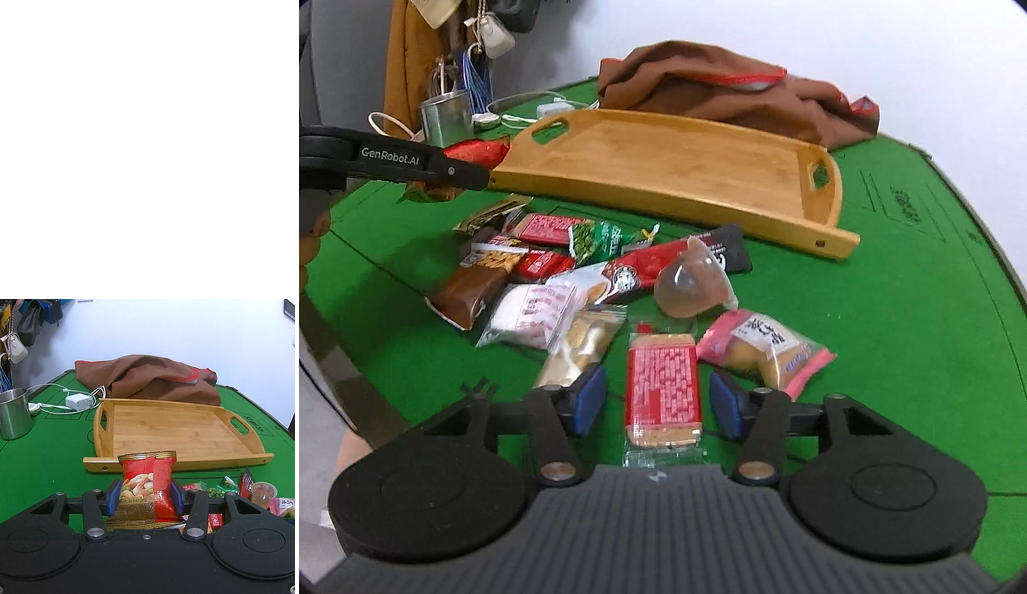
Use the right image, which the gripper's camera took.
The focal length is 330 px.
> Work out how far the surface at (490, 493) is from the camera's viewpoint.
46 mm
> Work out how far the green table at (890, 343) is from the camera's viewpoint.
196 mm
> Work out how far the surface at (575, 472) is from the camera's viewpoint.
57 mm
